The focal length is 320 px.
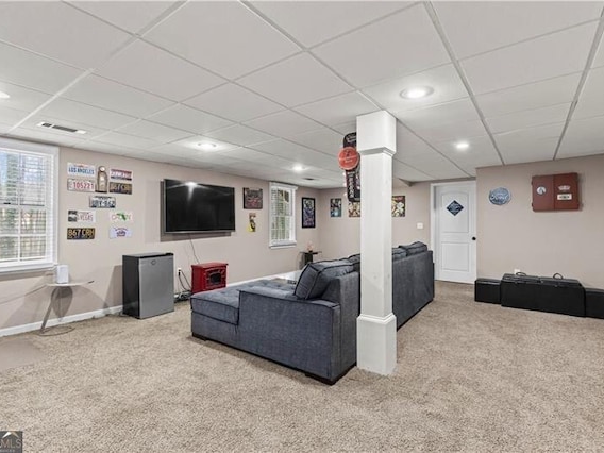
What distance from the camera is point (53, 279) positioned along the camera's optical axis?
405 centimetres

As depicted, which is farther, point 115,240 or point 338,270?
point 115,240

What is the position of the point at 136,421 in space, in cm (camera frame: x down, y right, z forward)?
(127, -108, 209)

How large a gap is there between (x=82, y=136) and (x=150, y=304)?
229 centimetres

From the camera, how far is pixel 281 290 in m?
3.19

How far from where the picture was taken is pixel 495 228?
566 cm

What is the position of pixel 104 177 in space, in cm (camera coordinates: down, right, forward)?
(-69, -276, 450)

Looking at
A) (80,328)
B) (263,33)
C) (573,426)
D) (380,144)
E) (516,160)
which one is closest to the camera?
(263,33)

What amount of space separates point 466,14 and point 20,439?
3.36 metres

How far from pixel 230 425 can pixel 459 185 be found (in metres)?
6.61

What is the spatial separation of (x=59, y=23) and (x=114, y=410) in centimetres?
236

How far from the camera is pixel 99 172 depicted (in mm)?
4453

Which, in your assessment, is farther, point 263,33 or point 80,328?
point 80,328

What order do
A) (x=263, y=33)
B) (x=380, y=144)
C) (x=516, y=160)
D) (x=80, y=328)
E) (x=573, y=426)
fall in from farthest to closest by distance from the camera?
(x=516, y=160), (x=80, y=328), (x=380, y=144), (x=573, y=426), (x=263, y=33)

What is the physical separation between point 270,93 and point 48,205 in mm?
3401

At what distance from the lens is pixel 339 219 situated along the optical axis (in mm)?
8753

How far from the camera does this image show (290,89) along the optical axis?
2.41 meters

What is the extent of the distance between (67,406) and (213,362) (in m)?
1.11

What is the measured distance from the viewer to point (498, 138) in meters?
3.86

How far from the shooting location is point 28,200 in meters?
3.88

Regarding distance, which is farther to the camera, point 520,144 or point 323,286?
point 520,144

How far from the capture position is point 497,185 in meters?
5.62

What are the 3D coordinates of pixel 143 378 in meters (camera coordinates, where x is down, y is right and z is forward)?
(1.27, -1.33, 2.69)
